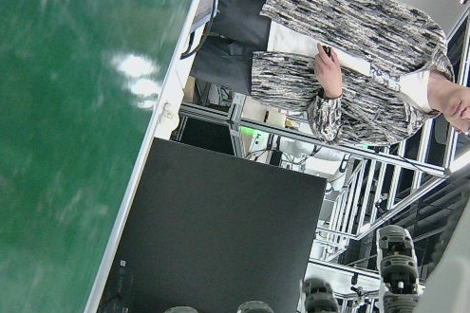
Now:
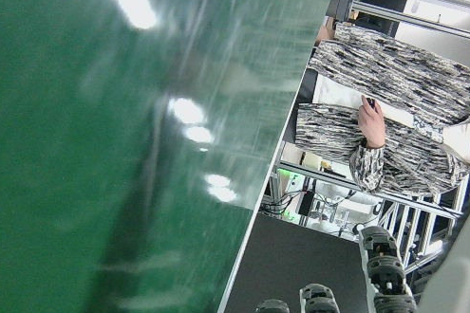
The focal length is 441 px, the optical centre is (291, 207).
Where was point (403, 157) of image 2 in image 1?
[360, 107]
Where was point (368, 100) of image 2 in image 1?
[324, 48]
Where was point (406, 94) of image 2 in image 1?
[363, 41]
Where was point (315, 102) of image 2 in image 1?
[270, 51]
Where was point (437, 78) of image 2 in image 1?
[393, 23]
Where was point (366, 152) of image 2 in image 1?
[324, 102]
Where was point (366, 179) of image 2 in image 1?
[324, 130]
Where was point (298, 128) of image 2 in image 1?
[253, 78]
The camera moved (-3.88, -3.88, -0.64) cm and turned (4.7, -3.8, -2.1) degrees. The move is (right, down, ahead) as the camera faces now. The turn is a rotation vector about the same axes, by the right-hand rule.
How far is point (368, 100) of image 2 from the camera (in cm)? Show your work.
Match in image 1: (324, 48)
Lens distortion: small
Corrected for the turn = (324, 48) rotated by (-4.7, 3.8, 2.1) degrees = (357, 89)
Disparity in x = 357 - 368 = -11 px
Pixels from centre = 357 - 291 = 66 px
Depth = (focal length * move right - pixels from centre * move ahead) / disparity = (441 * (-3.88) - 66 * (-0.64)) / (-11) = (-1711.08 - (-42.24)) / (-11) = -1668.84 / (-11) = 151.7 cm
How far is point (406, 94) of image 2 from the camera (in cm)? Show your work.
Match in image 1: (363, 41)
Lens distortion: small
Corrected for the turn = (363, 41) rotated by (-4.7, 3.8, 2.1) degrees = (396, 82)
Disparity in y = 82 - 94 = -12 px
Pixels from centre = 82 - 207 = -125 px
Depth = (focal length * move down - pixels from centre * move ahead) / disparity = (441 * (-3.88) - (-125) * (-0.64)) / (-12) = (-1711.08 - 80) / (-12) = -1791.08 / (-12) = 149.3 cm
